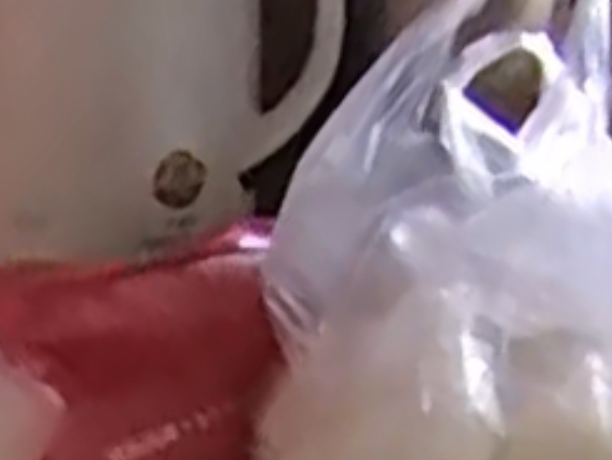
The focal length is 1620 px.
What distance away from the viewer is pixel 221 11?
73.4 centimetres

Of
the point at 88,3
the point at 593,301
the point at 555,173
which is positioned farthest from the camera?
the point at 88,3

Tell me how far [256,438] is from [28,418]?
0.303 ft

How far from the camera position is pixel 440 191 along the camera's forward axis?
1.739 ft

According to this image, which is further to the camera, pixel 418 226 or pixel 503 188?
pixel 418 226

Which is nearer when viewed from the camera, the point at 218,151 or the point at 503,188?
the point at 503,188

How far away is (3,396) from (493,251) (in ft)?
0.551

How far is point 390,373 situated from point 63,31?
0.206 metres

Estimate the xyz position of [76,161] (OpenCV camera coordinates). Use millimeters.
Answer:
(-97, -29, 677)

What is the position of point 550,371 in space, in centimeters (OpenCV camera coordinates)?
(8.7, 5.0, 57.5)

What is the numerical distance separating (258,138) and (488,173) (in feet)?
0.881

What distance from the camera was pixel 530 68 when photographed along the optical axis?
45.4 centimetres

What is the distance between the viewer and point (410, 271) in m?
0.556

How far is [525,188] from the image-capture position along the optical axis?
493 mm

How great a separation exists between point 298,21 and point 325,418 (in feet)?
0.742

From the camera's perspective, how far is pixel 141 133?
2.327 ft

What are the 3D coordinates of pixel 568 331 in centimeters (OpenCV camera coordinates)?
(9.0, 3.5, 55.8)

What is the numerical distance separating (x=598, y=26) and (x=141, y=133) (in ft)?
1.008

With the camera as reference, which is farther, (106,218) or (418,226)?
(106,218)

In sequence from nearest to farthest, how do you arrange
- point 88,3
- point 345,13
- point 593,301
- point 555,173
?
point 555,173, point 593,301, point 88,3, point 345,13

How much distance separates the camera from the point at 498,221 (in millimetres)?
513

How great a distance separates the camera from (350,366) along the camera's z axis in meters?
0.558

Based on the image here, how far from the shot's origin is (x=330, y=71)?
28.53 inches
